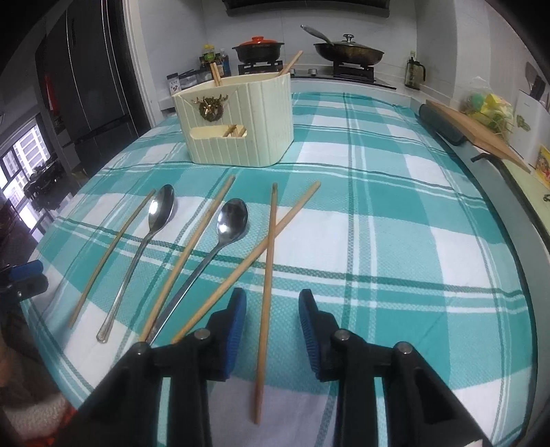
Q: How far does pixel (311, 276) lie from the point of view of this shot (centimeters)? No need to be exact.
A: Roughly 17 cm
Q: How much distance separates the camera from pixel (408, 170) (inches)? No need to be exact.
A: Roughly 10 in
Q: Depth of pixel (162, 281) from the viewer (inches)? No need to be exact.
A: Roughly 7 in
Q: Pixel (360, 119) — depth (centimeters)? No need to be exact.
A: Roughly 41 cm
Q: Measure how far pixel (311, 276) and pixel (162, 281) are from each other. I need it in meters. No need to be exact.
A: Roughly 0.13 m
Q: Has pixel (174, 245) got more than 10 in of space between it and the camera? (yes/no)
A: No
